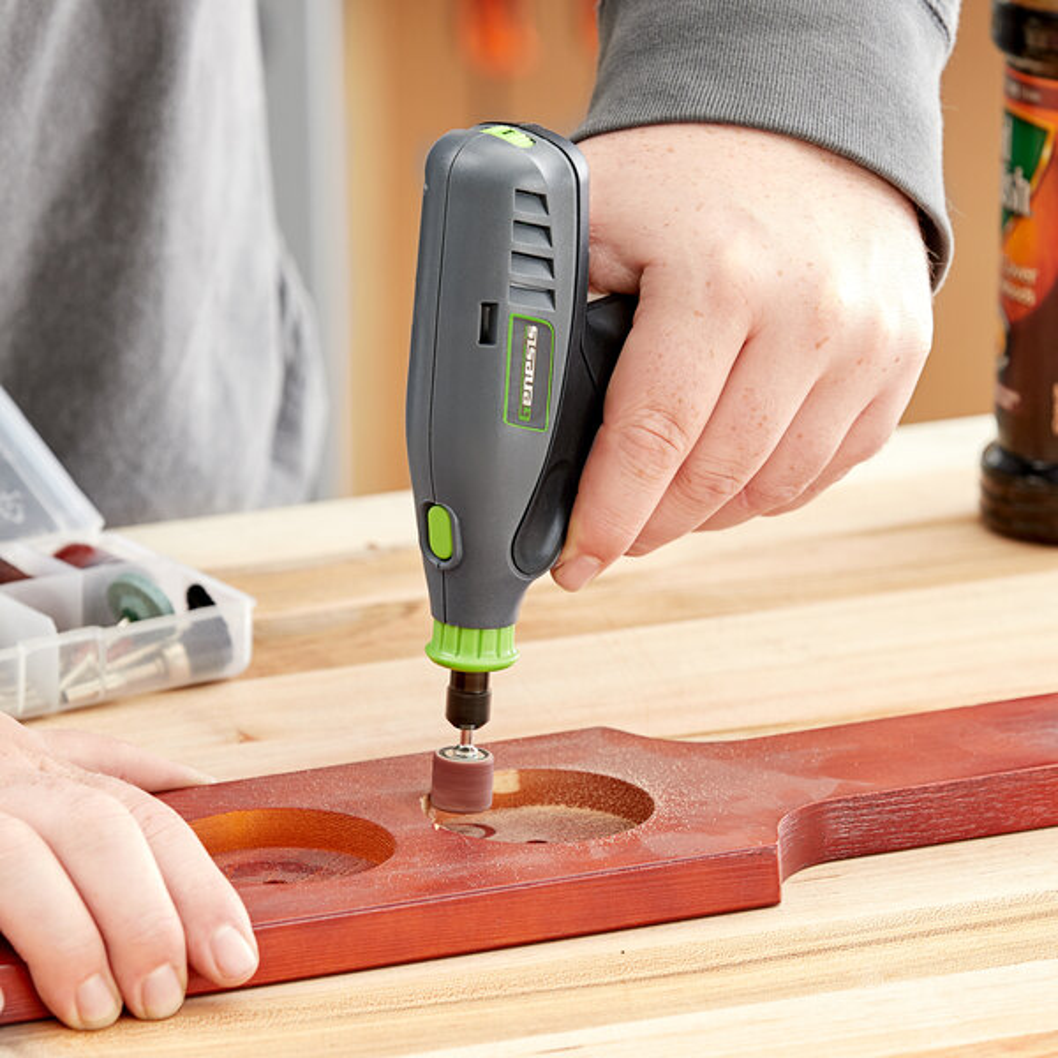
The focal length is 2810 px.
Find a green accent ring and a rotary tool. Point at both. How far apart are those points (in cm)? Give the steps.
Green accent ring: at (473, 648), depth ≈ 67.7 cm
Rotary tool: at (501, 404), depth ≈ 64.9 cm
Difference across the image ≈ 5.8 cm
Depth difference = 67.7 - 64.9 = 2.8 cm
Total distance = √(difference across the image² + depth difference²) = √(5.8² + 2.8²) = 6.4 cm
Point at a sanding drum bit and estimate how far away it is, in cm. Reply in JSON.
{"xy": [464, 757], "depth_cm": 68.5}
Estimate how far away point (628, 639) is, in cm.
81.4
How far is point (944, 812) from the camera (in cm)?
69.0
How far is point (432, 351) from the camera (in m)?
0.65
